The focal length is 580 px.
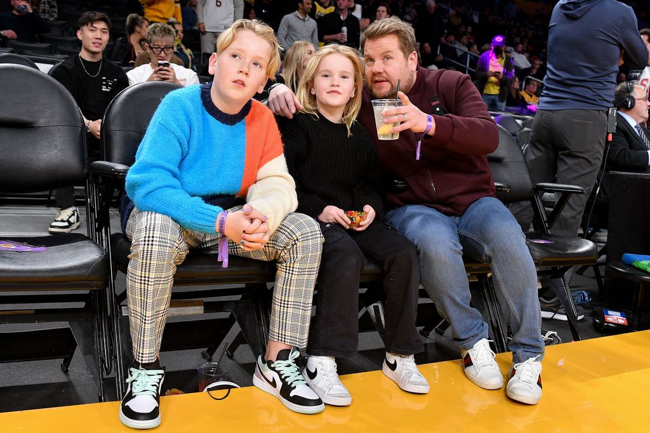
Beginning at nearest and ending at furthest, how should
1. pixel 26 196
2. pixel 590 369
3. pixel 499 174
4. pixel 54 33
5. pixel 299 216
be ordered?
pixel 299 216
pixel 590 369
pixel 499 174
pixel 26 196
pixel 54 33

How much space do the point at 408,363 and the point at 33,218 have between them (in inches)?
115

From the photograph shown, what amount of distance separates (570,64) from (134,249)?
9.50 ft

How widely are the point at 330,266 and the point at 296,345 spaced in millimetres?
266

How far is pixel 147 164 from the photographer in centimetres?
172

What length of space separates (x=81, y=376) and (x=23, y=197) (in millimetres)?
2678

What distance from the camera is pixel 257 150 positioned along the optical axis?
1.94 meters

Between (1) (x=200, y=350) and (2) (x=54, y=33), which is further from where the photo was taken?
(2) (x=54, y=33)

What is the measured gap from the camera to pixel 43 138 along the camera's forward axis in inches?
85.2

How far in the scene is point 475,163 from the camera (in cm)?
233

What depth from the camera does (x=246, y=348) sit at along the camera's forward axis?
2.50 m

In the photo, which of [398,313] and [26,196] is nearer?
[398,313]

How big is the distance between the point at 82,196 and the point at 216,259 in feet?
10.6

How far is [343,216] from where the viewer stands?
79.4 inches

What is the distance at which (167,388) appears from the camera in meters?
2.07

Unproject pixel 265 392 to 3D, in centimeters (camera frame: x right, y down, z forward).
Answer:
(-19, 55, 179)

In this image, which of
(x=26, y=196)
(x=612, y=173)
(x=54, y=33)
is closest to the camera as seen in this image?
(x=612, y=173)

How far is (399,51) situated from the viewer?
2.29m

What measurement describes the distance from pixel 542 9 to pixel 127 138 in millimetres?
17967

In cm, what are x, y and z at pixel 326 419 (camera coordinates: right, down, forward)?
(0, 59, 167)

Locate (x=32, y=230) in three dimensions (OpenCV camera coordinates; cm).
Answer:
(-172, 8, 339)

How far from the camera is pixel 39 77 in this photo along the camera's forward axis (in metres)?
2.18
